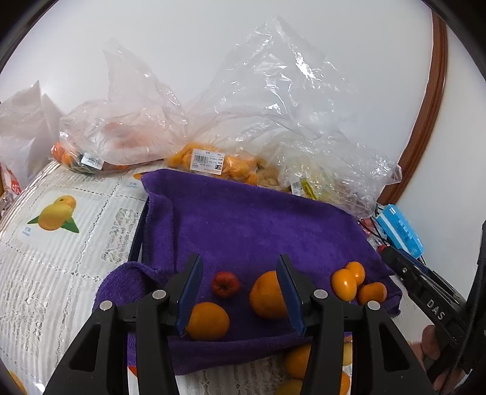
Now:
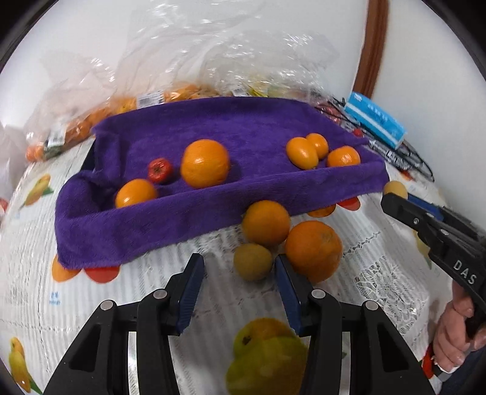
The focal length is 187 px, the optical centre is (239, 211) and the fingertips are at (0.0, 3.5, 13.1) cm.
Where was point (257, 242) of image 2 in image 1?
[296, 378]
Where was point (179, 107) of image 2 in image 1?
[240, 190]
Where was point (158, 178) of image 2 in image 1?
[224, 295]
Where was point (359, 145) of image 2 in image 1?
[387, 276]
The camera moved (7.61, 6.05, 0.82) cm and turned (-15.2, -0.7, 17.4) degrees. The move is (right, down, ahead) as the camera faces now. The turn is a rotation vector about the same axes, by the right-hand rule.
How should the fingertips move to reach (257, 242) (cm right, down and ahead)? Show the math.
In image 1: (296, 378)
Lens distortion: too large to triangulate
Depth ≈ 12.3 cm
Right of the camera = (x - centre x) * depth / focal length = (257 - 239) * 12.3 / 187 = 1.2 cm
Down from the camera = (y - centre y) * depth / focal length = (242 - 211) * 12.3 / 187 = 2.0 cm
Offset = (right, down, depth) - fingertips = (1.2, 2.0, 12.3) - (0.0, 3.5, 13.1) = (1.2, -1.5, -0.8) cm
If I closed now, would that point be between the fingertips? maybe
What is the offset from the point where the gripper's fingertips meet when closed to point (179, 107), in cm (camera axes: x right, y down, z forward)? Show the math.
In image 1: (240, 190)
Lens distortion: too large to triangulate
Depth ≈ 23.7 cm
Right of the camera ≈ -9.0 cm
Down from the camera ≈ -15.5 cm
Offset = (right, down, depth) - fingertips = (-9.0, -15.5, 23.7) - (0.0, 3.5, 13.1) = (-9.0, -19.0, 10.6) cm
If I closed now, would that point be between the fingertips? no
